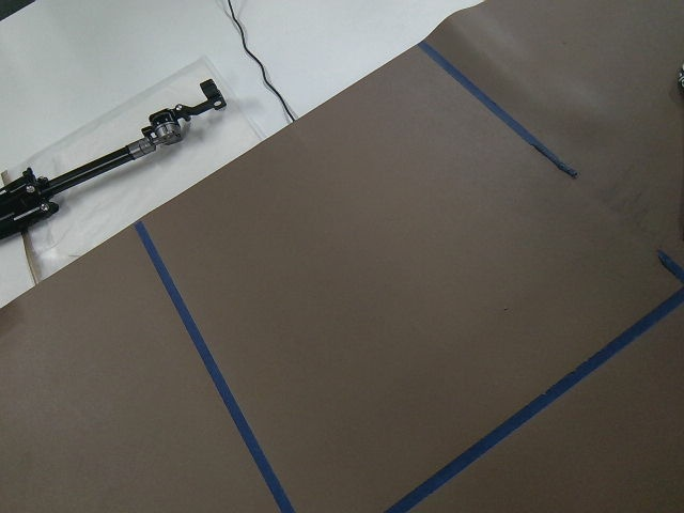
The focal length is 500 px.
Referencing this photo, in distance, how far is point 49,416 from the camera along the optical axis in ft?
1.626

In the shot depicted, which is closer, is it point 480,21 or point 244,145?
point 480,21

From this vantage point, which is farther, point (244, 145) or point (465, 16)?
point (244, 145)

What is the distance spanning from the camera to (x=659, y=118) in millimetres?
513

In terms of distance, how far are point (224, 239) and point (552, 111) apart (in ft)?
1.253

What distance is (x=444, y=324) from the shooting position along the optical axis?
465 mm

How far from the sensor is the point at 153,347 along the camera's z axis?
0.507 meters

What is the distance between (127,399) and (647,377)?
18.68 inches

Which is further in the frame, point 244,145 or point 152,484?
point 244,145

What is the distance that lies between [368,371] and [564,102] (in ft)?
1.182

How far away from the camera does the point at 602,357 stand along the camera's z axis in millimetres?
429

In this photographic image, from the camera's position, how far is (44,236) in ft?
2.340

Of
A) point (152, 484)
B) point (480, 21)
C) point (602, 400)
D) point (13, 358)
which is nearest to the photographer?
point (602, 400)

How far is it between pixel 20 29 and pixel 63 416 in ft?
2.608

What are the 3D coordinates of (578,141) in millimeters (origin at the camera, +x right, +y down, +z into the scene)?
(246, -123, 518)

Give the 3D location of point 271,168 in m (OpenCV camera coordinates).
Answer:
(-0.081, -0.105, 0.574)

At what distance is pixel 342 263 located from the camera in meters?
0.509

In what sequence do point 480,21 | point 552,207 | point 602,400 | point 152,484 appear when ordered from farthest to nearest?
point 480,21
point 552,207
point 152,484
point 602,400

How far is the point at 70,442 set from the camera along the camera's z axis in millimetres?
481

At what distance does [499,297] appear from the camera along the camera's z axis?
466mm

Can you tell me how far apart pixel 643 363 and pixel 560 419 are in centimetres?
8.7

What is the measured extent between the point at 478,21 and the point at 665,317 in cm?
40.1

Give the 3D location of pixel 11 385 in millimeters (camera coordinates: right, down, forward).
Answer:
(-346, 132, 517)
